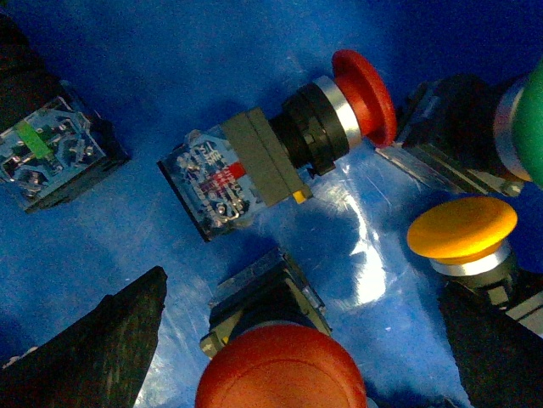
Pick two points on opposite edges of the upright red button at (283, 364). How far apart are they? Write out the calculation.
Physical span ≈ 3.2 cm
Edge pixels: (209, 364), (355, 364)
Apparent span = 355 − 209 = 146 px
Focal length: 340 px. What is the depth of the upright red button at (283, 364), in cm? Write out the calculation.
Depth = focal length × physical span / apparent span = 340 × 3.2 / 146 = 7.5 cm
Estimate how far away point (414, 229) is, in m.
0.136
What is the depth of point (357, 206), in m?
0.146
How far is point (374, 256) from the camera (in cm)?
14.9
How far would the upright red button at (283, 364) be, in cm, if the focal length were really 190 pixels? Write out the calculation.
Depth = focal length × physical span / apparent span = 190 × 3.2 / 146 = 4.2 cm
